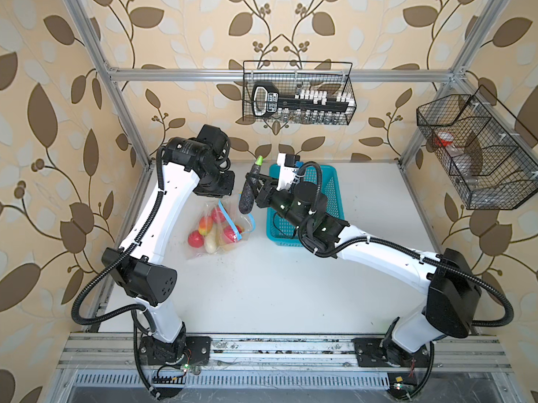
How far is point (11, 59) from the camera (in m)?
0.606
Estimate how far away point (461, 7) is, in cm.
78.7
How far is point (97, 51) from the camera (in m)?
0.868
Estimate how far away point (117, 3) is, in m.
0.788
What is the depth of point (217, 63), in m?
0.917
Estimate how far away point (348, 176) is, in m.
1.202
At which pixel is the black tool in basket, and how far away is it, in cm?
(265, 96), 83.6 cm
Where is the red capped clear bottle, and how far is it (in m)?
(443, 139), 0.820 m
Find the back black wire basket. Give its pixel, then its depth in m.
(294, 92), 0.812 m
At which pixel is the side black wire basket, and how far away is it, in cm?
(492, 162), 74.5 cm
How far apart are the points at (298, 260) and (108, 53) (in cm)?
94.6
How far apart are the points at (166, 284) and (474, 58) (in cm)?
111.4
